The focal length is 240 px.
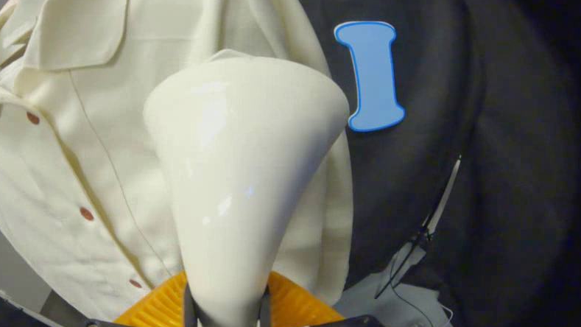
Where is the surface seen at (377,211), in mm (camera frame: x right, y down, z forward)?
(298, 174, 763)

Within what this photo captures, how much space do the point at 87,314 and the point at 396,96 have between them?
81.2 cm

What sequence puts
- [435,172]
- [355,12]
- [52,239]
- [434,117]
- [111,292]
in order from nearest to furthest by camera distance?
[52,239], [111,292], [355,12], [434,117], [435,172]

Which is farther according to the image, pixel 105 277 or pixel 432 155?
pixel 432 155

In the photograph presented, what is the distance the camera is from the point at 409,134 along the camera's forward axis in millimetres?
626

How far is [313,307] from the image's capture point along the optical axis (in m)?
0.089

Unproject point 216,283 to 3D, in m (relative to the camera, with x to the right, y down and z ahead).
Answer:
(-0.028, 0.058, 0.087)

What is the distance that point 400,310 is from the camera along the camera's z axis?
3.246 ft

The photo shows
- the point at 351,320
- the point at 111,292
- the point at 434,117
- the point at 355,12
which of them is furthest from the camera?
the point at 434,117

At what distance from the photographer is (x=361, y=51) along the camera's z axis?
0.490 meters

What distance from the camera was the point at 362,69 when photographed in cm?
51.5

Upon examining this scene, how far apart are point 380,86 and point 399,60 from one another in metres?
0.102

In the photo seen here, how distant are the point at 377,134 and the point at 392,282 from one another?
3.595 feet

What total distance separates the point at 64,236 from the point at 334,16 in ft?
2.053

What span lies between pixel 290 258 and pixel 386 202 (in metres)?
0.662

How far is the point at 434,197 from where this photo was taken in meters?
0.830

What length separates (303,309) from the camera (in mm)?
87

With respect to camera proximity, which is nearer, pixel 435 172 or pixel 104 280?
pixel 104 280

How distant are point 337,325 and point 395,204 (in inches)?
31.46

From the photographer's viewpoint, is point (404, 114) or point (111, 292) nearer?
point (111, 292)

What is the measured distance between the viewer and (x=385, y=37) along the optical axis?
47.6 cm

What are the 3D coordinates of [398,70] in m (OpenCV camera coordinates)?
(0.288, -0.264, 0.527)

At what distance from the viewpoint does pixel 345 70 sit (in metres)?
0.512
